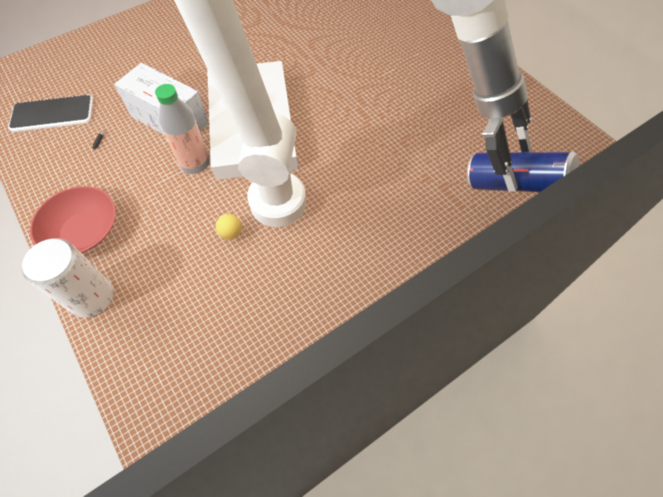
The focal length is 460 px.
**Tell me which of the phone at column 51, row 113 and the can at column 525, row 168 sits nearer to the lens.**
the can

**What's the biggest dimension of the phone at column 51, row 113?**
14.8 cm

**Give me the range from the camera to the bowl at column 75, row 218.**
74.7 cm

